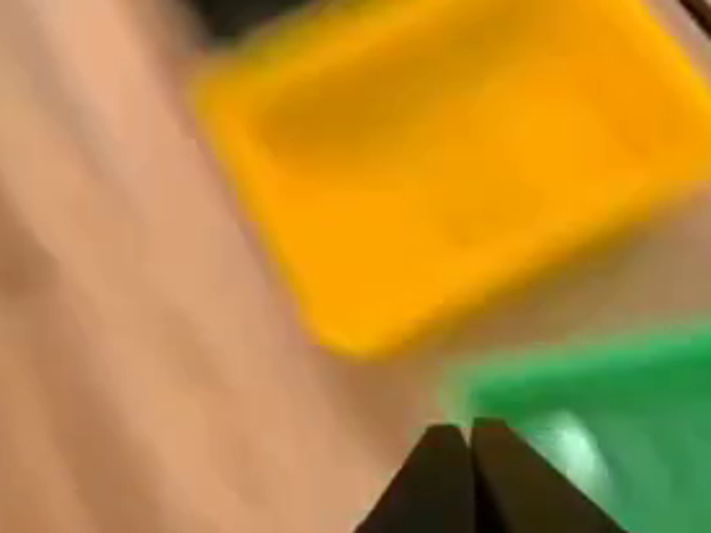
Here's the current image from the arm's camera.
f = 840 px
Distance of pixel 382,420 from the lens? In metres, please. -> Approximately 0.380 m.
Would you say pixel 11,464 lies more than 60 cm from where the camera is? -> No.
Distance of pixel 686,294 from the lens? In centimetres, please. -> Approximately 34.8 cm.
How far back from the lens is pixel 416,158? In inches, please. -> Approximately 14.2 in.
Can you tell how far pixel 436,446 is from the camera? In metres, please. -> Approximately 0.095 m.
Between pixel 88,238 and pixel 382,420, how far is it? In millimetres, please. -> Approximately 183 mm.
